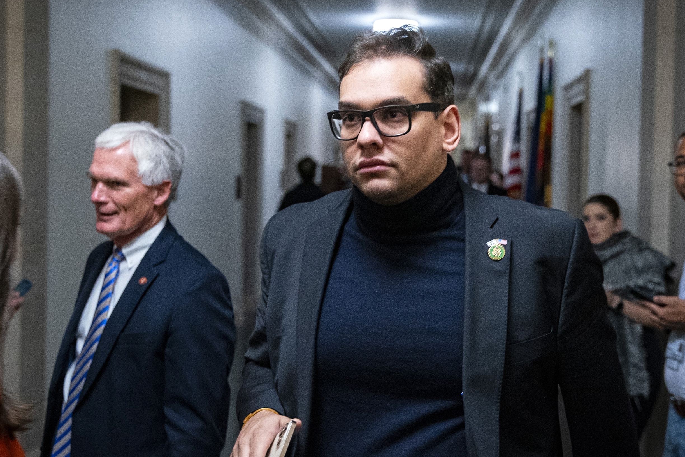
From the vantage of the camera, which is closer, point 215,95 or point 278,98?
point 215,95

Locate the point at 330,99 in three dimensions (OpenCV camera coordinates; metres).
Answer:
(-0.29, -3.08, 18.05)

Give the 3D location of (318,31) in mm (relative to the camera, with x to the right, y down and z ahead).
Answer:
(-367, -3031, 11692)

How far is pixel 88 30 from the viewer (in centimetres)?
485

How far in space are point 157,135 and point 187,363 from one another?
791 millimetres

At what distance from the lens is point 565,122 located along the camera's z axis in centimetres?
717

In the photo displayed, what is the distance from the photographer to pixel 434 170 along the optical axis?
158 cm

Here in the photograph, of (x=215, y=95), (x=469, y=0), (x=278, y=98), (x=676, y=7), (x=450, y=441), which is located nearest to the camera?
(x=450, y=441)

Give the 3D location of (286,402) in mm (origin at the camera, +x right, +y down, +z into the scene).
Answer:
(-115, 359, 1572)

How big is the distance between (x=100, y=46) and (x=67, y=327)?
11.2 feet

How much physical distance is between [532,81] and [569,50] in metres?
2.41

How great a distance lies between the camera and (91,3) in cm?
487

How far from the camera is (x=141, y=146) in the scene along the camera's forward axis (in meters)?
2.31

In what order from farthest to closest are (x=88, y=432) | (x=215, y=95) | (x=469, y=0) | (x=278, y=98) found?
(x=278, y=98), (x=469, y=0), (x=215, y=95), (x=88, y=432)

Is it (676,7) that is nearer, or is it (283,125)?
(676,7)

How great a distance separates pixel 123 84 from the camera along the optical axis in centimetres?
555

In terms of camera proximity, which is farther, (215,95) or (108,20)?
(215,95)

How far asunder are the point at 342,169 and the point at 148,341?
24.7ft

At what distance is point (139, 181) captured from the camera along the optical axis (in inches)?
89.2

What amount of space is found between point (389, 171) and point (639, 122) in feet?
11.2

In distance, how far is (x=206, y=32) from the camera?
742cm

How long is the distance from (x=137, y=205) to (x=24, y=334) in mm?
2170

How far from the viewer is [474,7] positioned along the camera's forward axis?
981 cm
